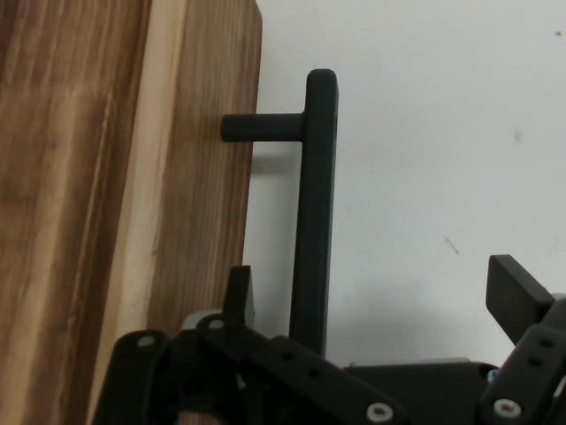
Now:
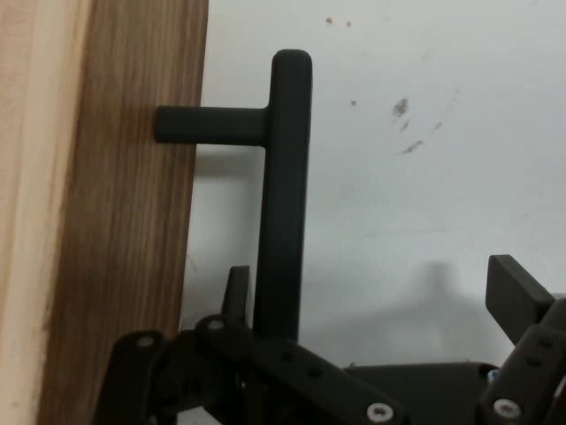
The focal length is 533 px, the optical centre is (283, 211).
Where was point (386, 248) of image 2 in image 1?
out of view
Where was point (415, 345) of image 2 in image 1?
out of view
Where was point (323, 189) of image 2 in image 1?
out of view
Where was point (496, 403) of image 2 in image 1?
on the gripper
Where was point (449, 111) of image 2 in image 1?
out of view
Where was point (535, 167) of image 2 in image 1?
out of view
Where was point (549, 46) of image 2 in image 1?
out of view
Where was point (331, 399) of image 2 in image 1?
on the gripper
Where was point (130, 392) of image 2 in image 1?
on the gripper
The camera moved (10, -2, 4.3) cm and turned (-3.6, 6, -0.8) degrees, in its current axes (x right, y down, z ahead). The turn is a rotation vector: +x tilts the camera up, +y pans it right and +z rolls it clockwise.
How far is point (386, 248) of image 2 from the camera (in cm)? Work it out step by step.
Same point in image 1: out of view, so can't triangulate
Depth by eye ≈ 23.2 cm
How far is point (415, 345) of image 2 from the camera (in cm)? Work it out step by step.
Same point in image 1: out of view, so can't triangulate
Depth by eye ≈ 22.2 cm
